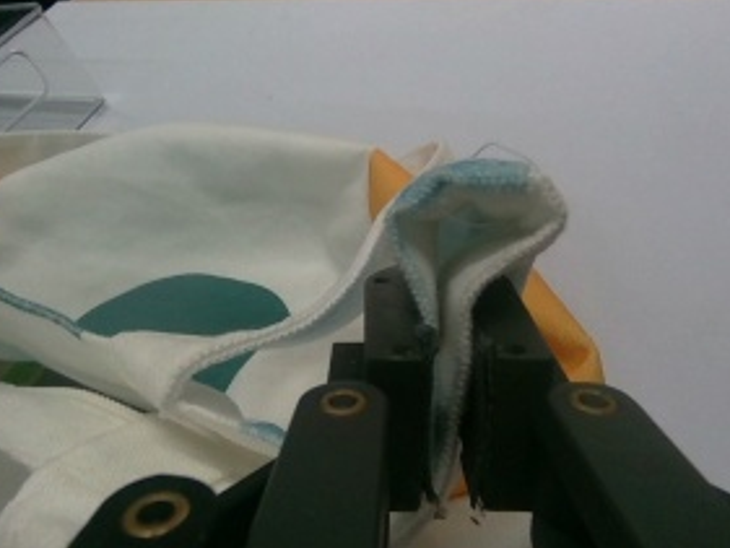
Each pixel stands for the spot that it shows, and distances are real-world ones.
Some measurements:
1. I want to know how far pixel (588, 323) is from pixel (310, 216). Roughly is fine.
125 millimetres
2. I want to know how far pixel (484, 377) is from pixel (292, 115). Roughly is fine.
317 millimetres
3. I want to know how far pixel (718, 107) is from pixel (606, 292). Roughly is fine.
130 millimetres
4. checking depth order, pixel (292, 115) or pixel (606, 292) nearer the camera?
pixel (606, 292)
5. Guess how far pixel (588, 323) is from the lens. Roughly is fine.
223 millimetres
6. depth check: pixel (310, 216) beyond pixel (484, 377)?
yes
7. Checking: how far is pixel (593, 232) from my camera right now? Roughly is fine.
250 millimetres
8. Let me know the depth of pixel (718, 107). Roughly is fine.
278 millimetres
